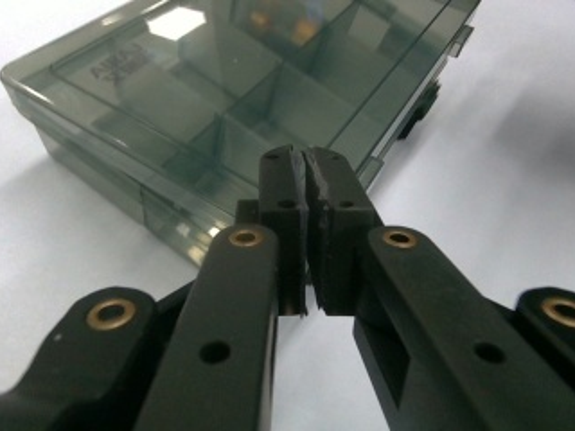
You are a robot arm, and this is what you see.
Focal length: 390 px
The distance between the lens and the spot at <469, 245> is 218 millimeters.
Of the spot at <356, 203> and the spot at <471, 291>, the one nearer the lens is the spot at <471, 291>.
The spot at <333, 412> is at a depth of 158 millimeters.
